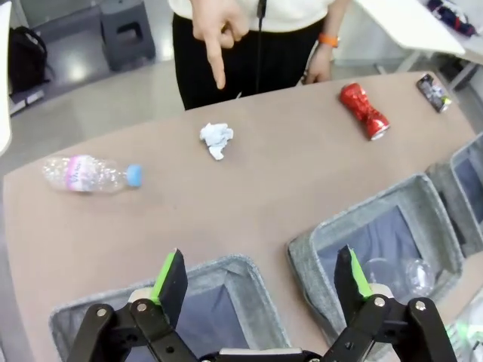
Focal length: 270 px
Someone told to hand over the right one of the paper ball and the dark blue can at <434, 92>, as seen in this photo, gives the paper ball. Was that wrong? yes
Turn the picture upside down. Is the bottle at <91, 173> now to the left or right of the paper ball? right
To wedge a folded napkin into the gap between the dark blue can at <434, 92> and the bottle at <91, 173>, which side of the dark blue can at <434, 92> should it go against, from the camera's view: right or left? left
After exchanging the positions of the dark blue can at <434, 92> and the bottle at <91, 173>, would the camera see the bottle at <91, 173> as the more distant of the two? yes
